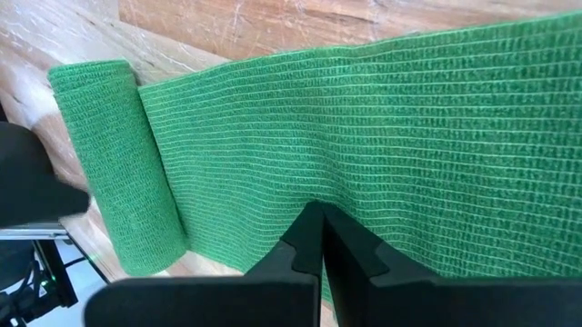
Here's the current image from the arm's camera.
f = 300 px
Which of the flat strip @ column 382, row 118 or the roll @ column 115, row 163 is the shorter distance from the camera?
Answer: the flat strip
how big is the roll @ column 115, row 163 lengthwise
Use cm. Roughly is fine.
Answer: 10 cm
